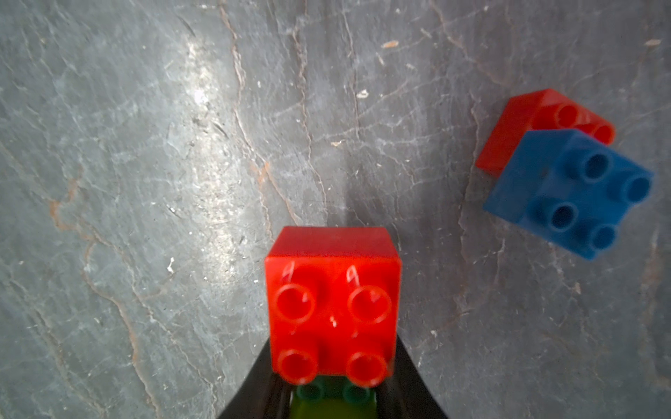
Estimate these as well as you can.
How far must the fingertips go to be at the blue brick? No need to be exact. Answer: 10 cm
